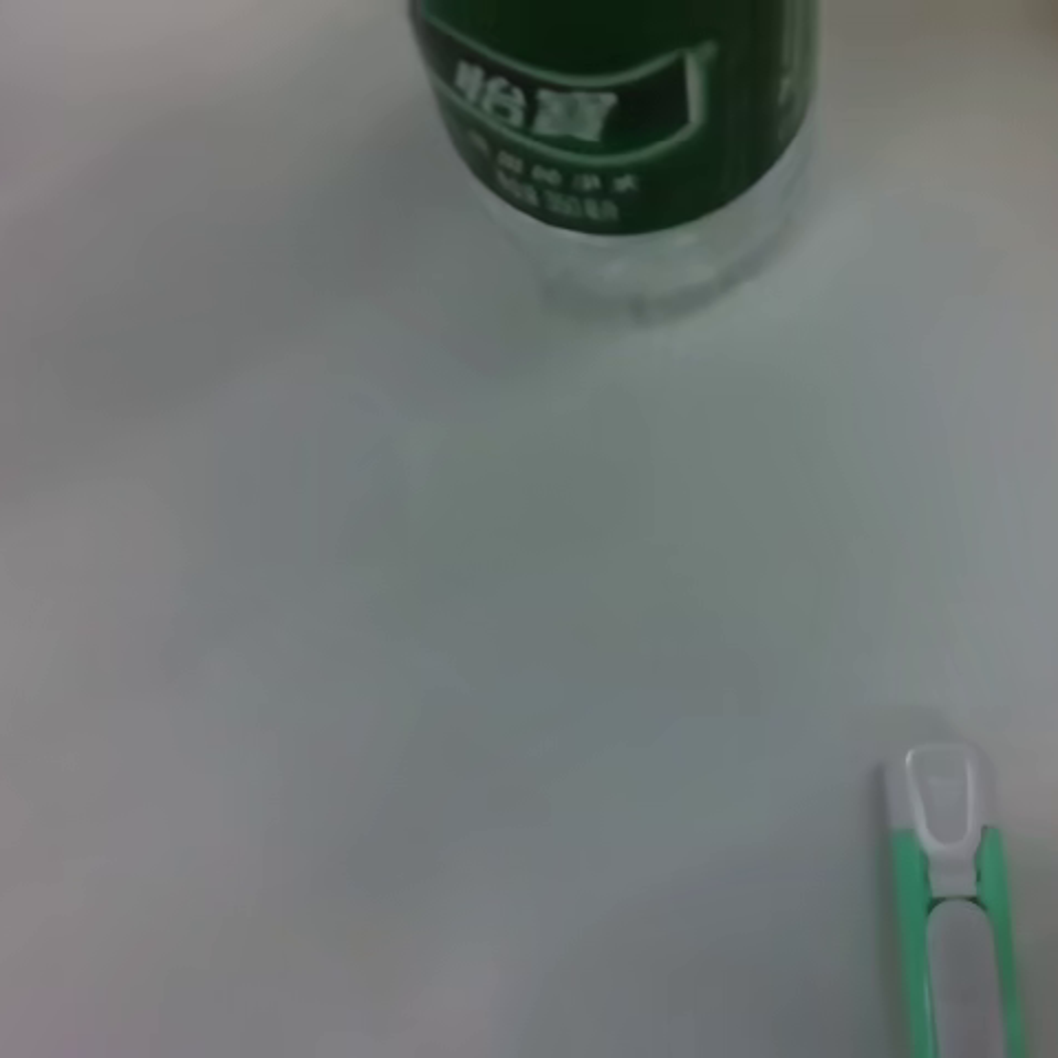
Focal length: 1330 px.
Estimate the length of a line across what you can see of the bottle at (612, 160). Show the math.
True span: about 5.6 cm
Endpoints: (461, 160), (807, 160)
Apparent span = 807 - 461 = 346 px
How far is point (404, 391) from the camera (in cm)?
23.0
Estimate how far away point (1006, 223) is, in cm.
23.1
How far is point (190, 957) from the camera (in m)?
0.204
